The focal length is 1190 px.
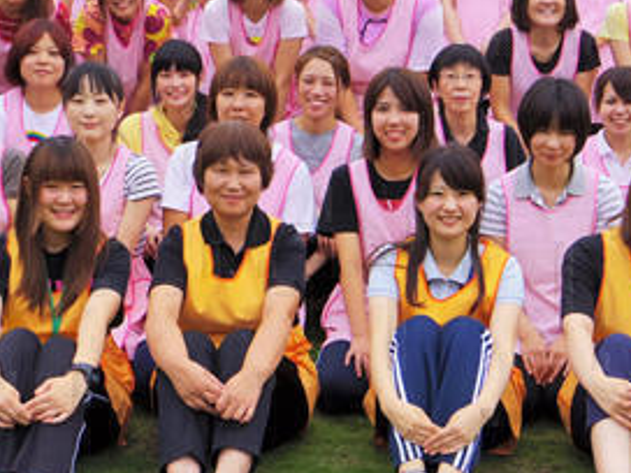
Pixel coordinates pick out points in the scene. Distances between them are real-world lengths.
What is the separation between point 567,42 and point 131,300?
2622 millimetres

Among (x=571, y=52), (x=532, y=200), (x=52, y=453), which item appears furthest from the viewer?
(x=571, y=52)

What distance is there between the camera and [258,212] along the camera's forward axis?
465 centimetres

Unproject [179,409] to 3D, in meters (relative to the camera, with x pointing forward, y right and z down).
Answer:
(4.20, -0.47, 0.60)

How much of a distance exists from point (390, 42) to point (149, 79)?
1342 millimetres

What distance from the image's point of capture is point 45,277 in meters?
4.45

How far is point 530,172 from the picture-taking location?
4.95 metres

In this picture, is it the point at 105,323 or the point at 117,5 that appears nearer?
the point at 105,323

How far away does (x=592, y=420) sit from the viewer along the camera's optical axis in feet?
13.4

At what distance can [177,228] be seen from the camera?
457cm

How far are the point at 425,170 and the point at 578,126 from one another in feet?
2.51

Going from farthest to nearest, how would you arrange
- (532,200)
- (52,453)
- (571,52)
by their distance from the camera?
(571,52) → (532,200) → (52,453)

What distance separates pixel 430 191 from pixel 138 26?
2935 mm

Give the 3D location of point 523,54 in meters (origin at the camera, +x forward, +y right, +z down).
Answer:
(6.19, 1.10, -0.96)

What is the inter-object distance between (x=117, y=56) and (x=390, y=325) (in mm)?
3030

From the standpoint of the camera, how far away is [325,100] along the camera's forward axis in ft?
18.8

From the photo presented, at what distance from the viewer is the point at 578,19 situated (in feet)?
20.7

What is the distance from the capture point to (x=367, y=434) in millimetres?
4917

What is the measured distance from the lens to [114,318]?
14.9ft

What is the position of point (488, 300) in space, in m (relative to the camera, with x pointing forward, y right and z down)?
(4.41, 0.64, 0.24)

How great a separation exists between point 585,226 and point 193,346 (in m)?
1.72

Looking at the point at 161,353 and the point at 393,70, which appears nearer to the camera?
the point at 161,353

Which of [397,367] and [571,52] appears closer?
[397,367]
